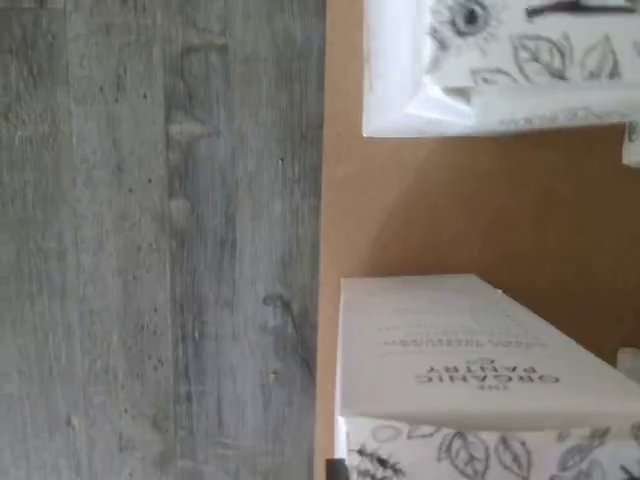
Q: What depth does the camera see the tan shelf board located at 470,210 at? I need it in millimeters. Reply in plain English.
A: In camera coordinates, the tan shelf board located at 470,210 has a depth of 297 mm.
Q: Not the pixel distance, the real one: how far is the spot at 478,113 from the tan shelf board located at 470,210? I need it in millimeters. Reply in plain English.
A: The distance of the spot at 478,113 from the tan shelf board located at 470,210 is about 180 mm.
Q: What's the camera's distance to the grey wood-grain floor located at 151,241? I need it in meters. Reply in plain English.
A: The distance from the camera to the grey wood-grain floor located at 151,241 is 0.368 m.
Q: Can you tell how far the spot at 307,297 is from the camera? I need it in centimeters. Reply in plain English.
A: The depth of the spot at 307,297 is 37.7 cm.
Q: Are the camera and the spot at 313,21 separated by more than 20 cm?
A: Yep.
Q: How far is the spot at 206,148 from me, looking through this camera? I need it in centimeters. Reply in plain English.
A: Seen from the camera, the spot at 206,148 lies at a depth of 36.1 cm.
